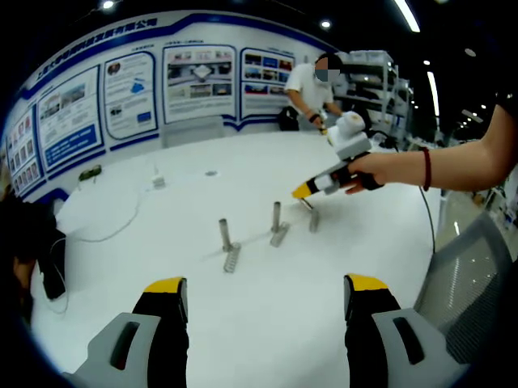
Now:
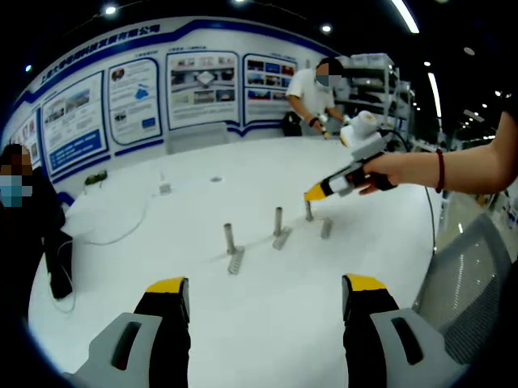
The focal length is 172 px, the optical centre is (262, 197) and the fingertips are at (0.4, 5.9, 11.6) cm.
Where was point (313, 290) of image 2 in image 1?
[312, 289]
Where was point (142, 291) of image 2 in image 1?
[140, 291]
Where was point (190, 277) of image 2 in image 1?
[188, 277]
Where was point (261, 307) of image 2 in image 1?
[258, 307]
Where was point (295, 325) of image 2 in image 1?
[293, 325]
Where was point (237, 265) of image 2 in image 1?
[233, 263]
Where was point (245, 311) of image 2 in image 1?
[242, 311]
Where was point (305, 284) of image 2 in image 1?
[304, 283]
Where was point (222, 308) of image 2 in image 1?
[219, 308]
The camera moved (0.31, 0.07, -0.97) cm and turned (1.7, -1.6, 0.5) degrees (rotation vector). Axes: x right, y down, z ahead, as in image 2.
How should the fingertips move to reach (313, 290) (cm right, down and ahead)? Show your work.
Match in image 1: (312, 289)
Lens distortion: too large to triangulate
Estimated depth ≈ 20.9 cm
Right of the camera ≈ 7.2 cm
Down from the camera ≈ 13.1 cm
From the fingertips = (right, down, depth) - fingertips = (7.2, 13.1, 20.9) - (0.4, 5.9, 11.6) = (6.8, 7.2, 9.3) cm
Between the fingers? no
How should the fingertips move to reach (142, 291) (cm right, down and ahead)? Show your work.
Match in image 1: (140, 291)
Lens distortion: too large to triangulate
Estimated depth ≈ 18.8 cm
Right of the camera ≈ -18.7 cm
Down from the camera ≈ 14.6 cm
From the fingertips = (right, down, depth) - fingertips = (-18.7, 14.6, 18.8) - (0.4, 5.9, 11.6) = (-19.1, 8.7, 7.2) cm
Between the fingers? no
